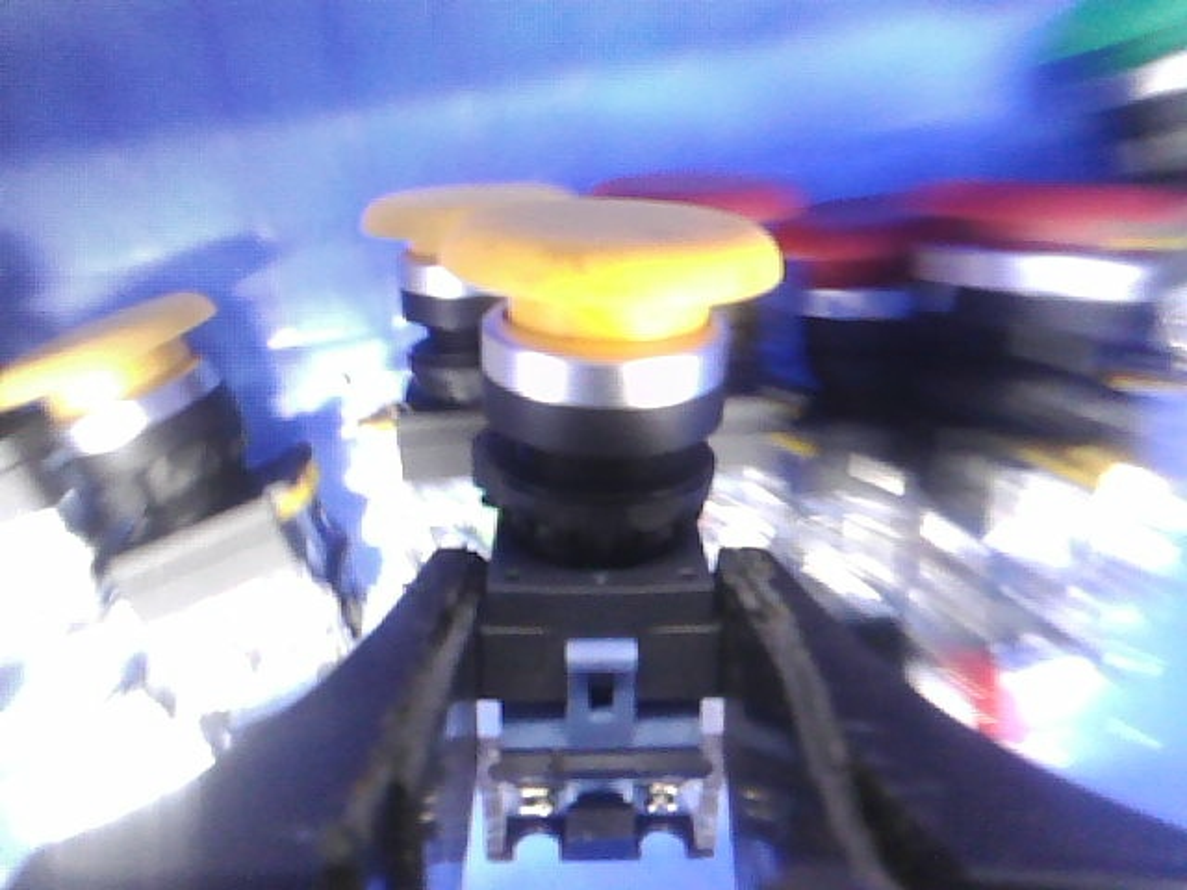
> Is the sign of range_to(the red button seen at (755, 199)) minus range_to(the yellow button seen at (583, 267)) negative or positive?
positive
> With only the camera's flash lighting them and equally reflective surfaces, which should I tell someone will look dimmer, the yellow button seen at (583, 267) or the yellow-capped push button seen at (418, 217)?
the yellow-capped push button
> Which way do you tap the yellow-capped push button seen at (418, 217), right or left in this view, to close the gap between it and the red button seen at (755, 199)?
right
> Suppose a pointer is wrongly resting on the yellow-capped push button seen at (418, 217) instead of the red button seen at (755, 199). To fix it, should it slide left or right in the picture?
right
